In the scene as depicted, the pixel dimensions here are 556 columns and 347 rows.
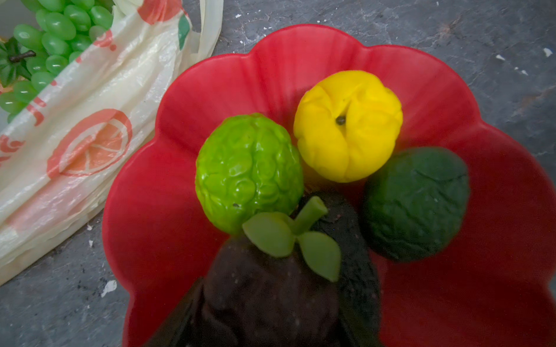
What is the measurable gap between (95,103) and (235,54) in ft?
0.317

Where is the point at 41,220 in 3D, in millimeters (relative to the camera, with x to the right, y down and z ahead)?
(-152, 28, 118)

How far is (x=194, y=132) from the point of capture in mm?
150

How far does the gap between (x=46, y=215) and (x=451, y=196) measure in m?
0.243

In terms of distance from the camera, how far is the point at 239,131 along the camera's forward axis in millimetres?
106

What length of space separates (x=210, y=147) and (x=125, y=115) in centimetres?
7.4

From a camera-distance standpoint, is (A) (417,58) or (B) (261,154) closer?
(B) (261,154)

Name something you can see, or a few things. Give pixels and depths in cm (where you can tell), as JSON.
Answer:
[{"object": "lemon", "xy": [347, 125], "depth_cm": 11.6}, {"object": "dark green fruit", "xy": [418, 202], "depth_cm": 11.4}, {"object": "dark avocado", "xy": [265, 272]}, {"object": "bumpy lime-green fruit", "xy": [249, 172], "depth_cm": 10.3}, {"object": "red plate", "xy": [500, 211], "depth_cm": 12.9}]

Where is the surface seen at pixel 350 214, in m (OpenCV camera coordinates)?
(0.043, 0.023, 0.121)

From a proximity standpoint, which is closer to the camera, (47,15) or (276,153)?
(276,153)

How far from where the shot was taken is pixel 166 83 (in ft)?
0.457

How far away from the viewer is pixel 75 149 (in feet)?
0.382

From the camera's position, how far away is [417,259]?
12.1 cm

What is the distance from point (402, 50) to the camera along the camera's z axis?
151mm

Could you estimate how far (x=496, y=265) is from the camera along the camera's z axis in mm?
122

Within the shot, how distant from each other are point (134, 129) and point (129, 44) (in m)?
0.050

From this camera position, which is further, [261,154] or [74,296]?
[74,296]

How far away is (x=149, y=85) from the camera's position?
13.3 centimetres
